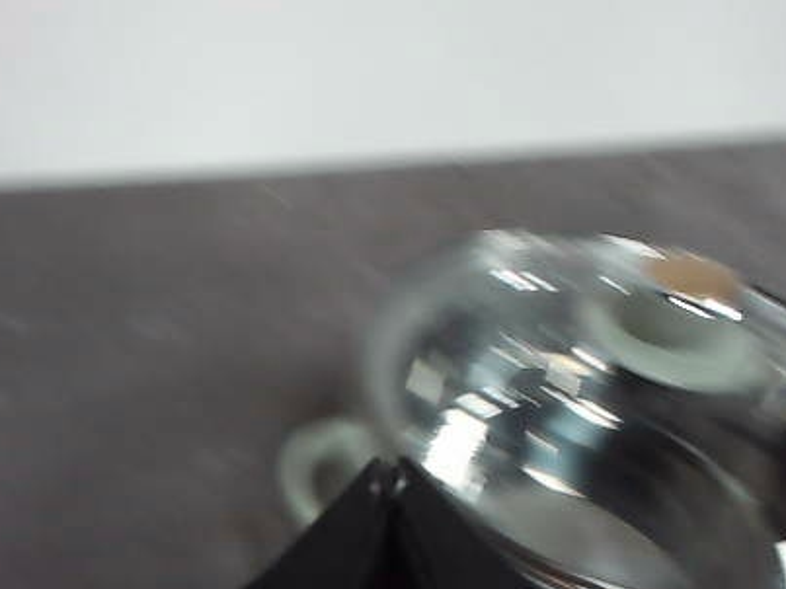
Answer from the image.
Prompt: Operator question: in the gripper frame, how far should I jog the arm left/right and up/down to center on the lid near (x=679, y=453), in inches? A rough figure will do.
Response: right: 6 in, down: 6 in

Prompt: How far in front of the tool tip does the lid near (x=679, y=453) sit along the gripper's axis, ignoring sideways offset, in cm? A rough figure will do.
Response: 30 cm

